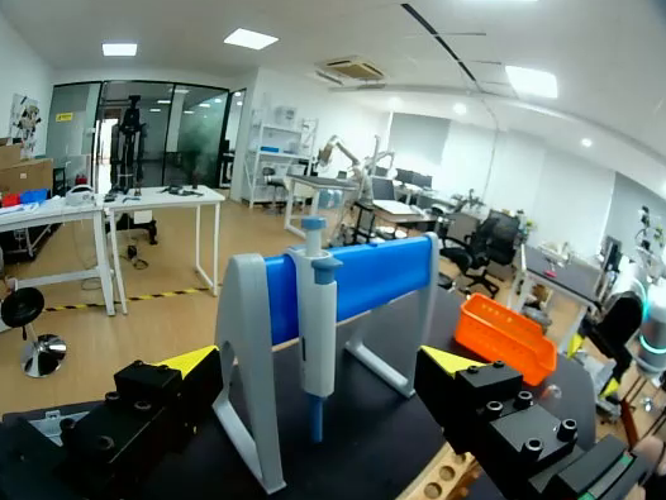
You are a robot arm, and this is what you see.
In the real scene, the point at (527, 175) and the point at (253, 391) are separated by 5.427 m, point to point.
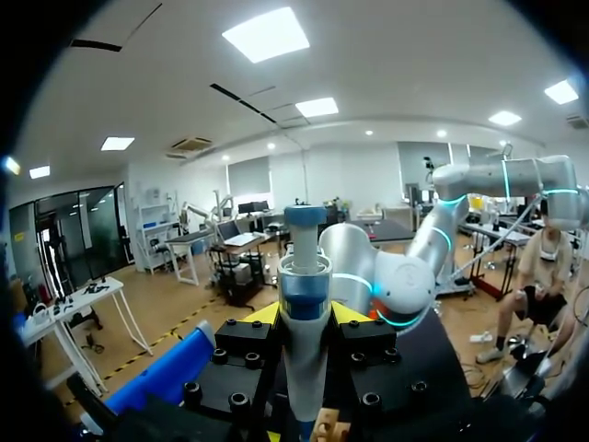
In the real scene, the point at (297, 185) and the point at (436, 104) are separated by 4.146 m, point to point.
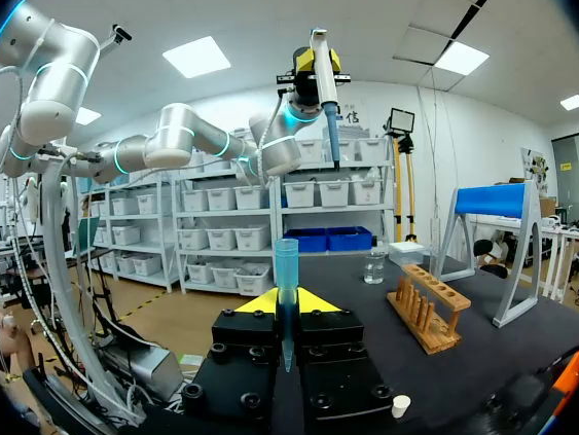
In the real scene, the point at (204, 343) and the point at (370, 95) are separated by 3.277 m, point to point.
